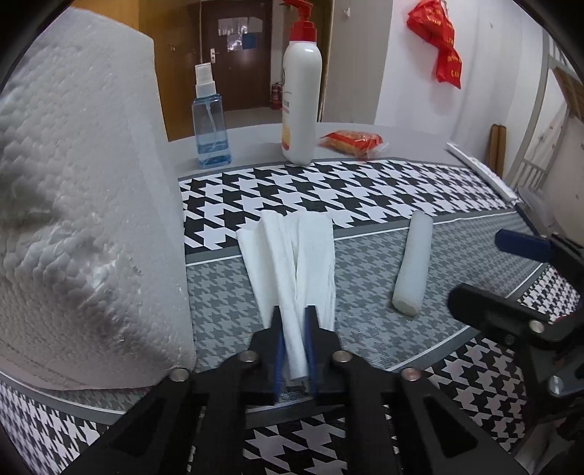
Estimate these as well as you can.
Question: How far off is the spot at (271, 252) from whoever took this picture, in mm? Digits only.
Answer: 140

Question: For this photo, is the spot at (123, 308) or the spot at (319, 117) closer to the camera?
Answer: spot at (123, 308)

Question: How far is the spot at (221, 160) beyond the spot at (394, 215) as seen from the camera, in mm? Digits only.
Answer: 45

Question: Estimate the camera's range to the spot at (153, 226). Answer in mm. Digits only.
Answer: 90

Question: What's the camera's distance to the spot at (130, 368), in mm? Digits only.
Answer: 65

